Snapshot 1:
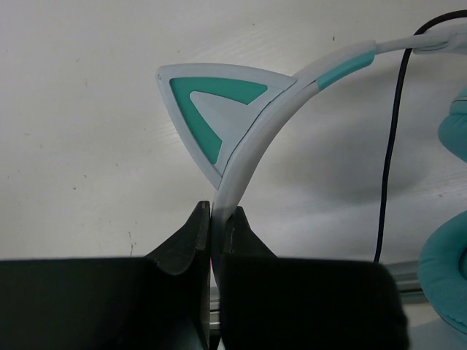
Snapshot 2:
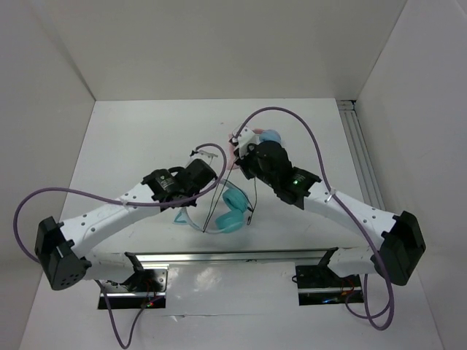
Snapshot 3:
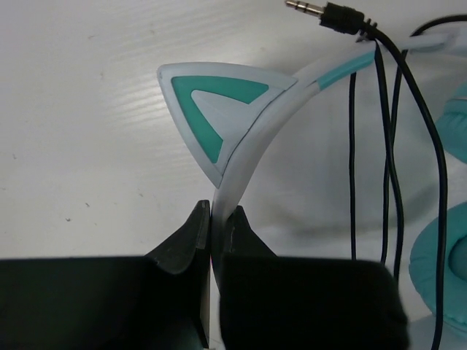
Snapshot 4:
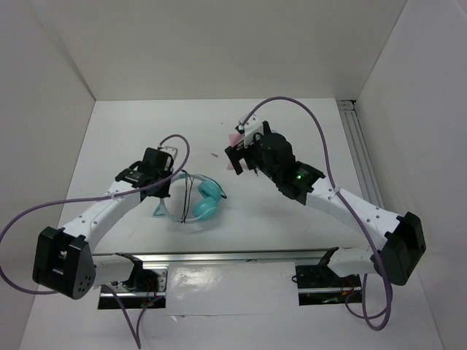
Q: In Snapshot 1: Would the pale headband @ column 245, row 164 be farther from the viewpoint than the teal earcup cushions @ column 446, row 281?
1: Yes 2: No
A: 2
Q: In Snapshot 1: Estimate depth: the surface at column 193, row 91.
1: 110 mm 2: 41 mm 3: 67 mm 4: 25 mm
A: 1
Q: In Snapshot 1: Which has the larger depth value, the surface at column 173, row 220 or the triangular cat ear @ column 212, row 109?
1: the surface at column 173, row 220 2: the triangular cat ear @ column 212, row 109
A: 1
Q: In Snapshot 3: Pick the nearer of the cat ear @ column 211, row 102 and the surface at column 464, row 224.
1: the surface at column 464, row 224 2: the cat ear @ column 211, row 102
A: 2
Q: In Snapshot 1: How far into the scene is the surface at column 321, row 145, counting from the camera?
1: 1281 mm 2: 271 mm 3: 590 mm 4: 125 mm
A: 2
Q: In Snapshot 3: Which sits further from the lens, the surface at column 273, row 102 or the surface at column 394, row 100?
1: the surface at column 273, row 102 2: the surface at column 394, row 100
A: 2
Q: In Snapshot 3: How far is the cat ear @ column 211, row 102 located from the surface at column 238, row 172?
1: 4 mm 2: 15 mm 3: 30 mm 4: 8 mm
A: 3
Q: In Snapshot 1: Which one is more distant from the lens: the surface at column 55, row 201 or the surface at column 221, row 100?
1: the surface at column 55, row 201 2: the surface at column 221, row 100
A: 1
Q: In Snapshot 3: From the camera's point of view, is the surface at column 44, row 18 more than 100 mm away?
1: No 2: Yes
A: 2
